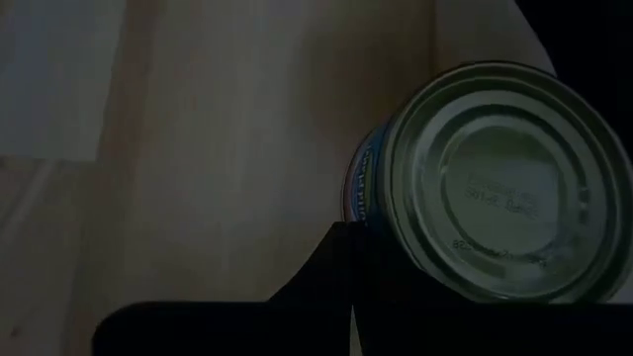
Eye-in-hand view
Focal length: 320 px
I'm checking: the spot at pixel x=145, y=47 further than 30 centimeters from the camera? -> no
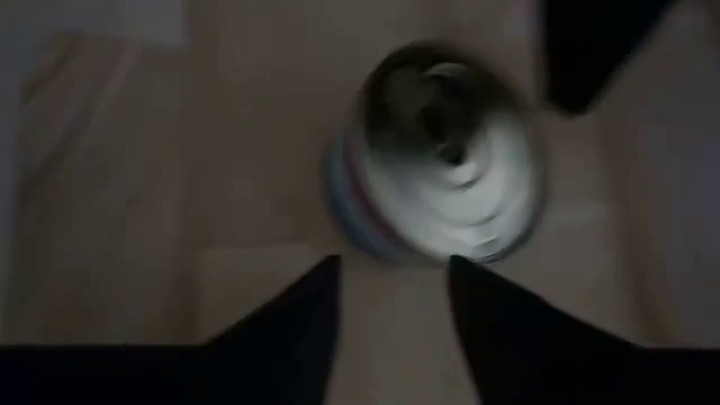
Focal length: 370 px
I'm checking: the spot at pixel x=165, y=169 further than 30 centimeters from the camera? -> no
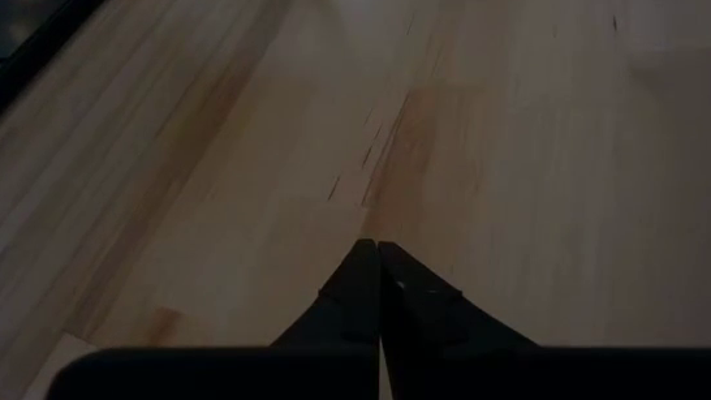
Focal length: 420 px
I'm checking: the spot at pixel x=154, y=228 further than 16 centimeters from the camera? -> yes
